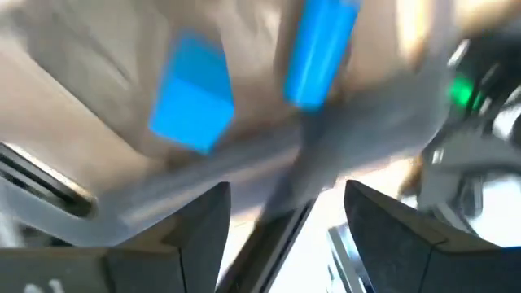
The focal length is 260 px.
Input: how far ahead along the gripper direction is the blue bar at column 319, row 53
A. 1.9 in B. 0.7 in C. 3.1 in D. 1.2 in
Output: C
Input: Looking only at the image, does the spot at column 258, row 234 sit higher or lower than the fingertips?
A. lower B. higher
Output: A
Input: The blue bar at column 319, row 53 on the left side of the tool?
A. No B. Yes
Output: A
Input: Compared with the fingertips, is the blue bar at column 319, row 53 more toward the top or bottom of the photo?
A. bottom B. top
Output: B
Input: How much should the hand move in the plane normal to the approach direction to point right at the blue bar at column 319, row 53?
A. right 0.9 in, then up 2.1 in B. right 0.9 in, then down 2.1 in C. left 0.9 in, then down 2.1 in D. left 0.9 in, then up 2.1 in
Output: A
